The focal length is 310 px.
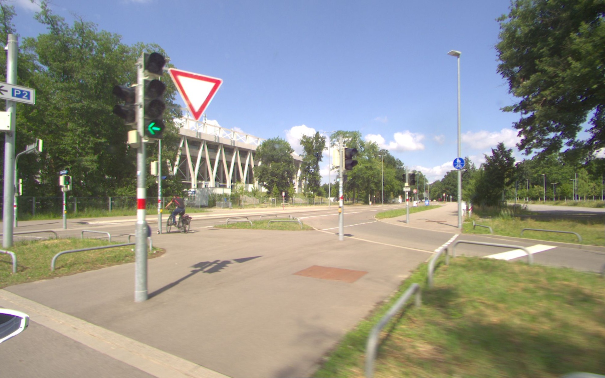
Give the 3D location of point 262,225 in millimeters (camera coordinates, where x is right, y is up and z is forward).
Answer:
(-2178, -1575, 16508)

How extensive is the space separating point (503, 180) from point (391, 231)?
2082 centimetres

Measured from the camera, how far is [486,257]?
752 cm

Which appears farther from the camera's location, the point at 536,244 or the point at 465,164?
the point at 465,164

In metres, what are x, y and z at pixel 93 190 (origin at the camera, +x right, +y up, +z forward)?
(-24.65, 0.52, 36.33)

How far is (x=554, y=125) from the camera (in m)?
15.0

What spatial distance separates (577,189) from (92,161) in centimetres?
8339

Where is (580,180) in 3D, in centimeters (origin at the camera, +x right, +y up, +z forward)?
(5486, 277, 6108)

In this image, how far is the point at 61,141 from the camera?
1644 inches

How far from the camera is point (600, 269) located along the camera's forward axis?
620 cm

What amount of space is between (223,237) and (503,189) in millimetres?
28385

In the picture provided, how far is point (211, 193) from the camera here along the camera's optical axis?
206 ft

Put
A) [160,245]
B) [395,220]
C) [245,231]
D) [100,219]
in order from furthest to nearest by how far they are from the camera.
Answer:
[100,219]
[395,220]
[245,231]
[160,245]

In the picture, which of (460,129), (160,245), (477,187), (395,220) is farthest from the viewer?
(477,187)

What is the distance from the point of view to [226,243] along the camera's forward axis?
395 inches

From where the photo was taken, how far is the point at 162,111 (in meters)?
4.48

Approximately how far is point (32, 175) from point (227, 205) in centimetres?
3087

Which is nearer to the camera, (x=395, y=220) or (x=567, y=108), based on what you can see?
(x=567, y=108)

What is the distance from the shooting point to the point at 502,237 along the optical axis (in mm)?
11561

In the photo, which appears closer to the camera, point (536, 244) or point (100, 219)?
point (536, 244)

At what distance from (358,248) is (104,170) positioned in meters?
40.4

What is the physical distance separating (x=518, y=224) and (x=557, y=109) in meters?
5.55

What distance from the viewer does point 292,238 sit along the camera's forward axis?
1122cm
